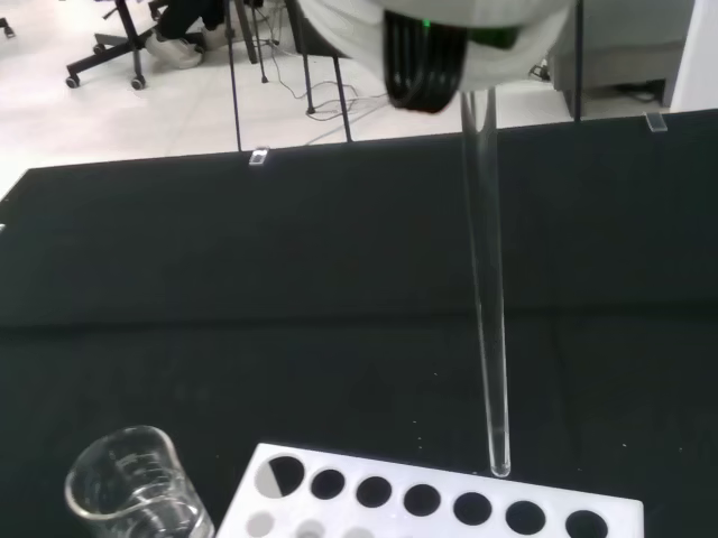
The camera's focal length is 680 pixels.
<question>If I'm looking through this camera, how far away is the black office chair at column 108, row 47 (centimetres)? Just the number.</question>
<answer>337.5</answer>
